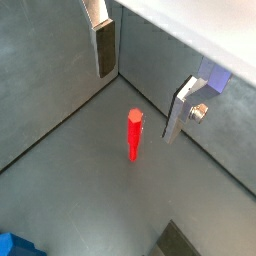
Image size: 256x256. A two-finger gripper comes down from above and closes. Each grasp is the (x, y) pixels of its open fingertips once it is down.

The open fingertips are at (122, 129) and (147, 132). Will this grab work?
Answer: Yes

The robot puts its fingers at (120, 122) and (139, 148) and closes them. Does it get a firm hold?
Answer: Yes

